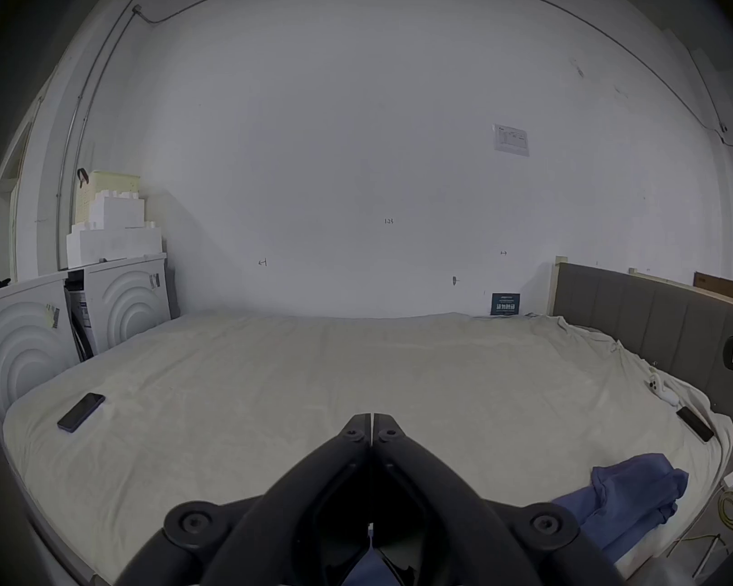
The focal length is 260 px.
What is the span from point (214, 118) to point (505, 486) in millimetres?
1915

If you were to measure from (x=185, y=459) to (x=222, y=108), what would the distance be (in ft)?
5.463

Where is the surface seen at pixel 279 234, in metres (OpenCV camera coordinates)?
(-0.438, -0.300, 1.234)

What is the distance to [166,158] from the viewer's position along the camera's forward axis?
1152 millimetres

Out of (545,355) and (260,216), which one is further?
(260,216)

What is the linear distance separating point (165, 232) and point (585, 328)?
2277 mm

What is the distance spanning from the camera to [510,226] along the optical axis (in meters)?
1.191

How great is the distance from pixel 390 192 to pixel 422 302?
0.567 m

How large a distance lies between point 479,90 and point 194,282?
1.950 metres

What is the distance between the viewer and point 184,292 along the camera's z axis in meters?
1.305

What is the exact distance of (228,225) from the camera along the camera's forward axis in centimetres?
123.0

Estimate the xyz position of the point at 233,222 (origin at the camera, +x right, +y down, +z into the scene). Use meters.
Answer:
(-0.706, -0.383, 1.227)

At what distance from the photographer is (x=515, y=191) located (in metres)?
1.154

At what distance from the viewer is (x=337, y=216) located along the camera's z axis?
3.980 feet

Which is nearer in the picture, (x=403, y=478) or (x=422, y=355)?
(x=403, y=478)

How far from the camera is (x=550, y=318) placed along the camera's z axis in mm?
1079

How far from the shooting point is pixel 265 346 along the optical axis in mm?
824

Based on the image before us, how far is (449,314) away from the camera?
122.9cm

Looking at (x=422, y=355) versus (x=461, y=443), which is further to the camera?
(x=422, y=355)

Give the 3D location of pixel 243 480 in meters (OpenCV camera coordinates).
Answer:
(-0.193, 0.288, 0.299)

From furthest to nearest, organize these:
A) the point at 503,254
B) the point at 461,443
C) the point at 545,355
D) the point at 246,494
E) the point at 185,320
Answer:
the point at 503,254 → the point at 185,320 → the point at 545,355 → the point at 461,443 → the point at 246,494

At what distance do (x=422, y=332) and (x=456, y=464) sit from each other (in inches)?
25.74

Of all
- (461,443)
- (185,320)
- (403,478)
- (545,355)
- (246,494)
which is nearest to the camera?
(403,478)
